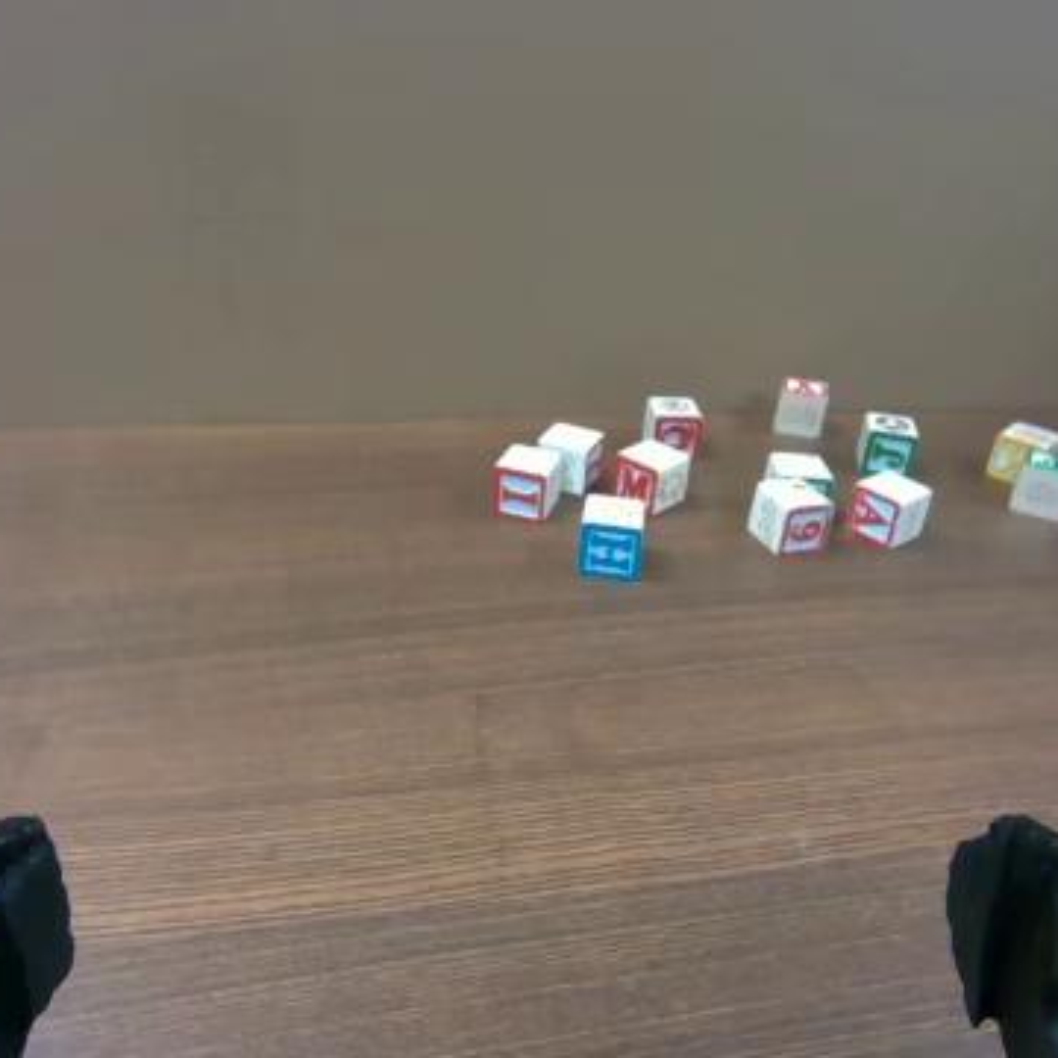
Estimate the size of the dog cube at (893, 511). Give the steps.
True span ≈ 4.2 cm
Endpoints: (849, 497), (925, 522)
Apparent span = √((925 - 849)² + (522 - 497)²) = 80 px
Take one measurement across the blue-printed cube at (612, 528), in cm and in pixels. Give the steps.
True span ≈ 3.9 cm
Endpoints: (609, 576), (615, 497)
Apparent span = √((615 - 609)² + (576 - 497)²) = 79 px
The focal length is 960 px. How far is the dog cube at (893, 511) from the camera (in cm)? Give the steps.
Depth = focal length × true span / apparent span = 960 × 4.2 / 80 = 50.4 cm
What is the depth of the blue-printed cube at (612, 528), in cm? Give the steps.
Depth = focal length × true span / apparent span = 960 × 3.9 / 79 = 47.4 cm
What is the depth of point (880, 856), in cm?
32.8
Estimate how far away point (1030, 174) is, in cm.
62.5
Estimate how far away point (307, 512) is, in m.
0.511
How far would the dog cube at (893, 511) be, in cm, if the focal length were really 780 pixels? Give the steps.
Depth = focal length × true span / apparent span = 780 × 4.2 / 80 = 41.0 cm
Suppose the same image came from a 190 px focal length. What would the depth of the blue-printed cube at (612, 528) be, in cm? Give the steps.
Depth = focal length × true span / apparent span = 190 × 3.9 / 79 = 9.4 cm
